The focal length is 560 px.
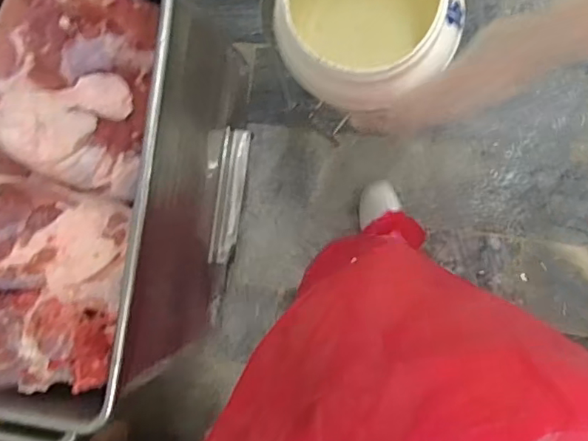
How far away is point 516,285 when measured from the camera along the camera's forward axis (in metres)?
1.33

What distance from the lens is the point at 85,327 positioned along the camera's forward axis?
82.8cm

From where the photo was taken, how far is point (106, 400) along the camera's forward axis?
2.558 feet

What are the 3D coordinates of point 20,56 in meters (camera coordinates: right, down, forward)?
(-0.362, -0.222, 0.758)

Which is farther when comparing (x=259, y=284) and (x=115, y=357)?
(x=259, y=284)

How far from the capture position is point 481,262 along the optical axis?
1.34m

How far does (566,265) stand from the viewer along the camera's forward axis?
4.280 feet

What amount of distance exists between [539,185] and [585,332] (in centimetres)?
36.4

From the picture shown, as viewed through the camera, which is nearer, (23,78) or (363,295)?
(363,295)

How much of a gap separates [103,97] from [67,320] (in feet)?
1.04

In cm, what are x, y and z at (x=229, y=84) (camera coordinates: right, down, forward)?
(-12.5, -27.5, 110.8)

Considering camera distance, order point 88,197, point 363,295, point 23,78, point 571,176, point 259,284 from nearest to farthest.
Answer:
point 363,295, point 23,78, point 88,197, point 571,176, point 259,284

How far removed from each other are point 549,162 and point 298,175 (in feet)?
2.04

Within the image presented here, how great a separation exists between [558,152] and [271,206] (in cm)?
72.5

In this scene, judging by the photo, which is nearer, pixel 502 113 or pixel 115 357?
pixel 115 357

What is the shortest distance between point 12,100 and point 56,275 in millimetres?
241

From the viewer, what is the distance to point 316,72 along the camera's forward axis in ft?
2.35

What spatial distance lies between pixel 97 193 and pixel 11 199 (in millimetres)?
113

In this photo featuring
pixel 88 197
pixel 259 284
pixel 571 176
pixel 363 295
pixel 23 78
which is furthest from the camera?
pixel 259 284

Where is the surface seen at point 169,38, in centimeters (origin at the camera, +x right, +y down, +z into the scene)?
(-17.2, -25.7, 77.9)

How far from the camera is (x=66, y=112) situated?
79.6 cm

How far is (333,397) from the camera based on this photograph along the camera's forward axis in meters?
0.28

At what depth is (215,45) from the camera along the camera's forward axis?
1.01 metres
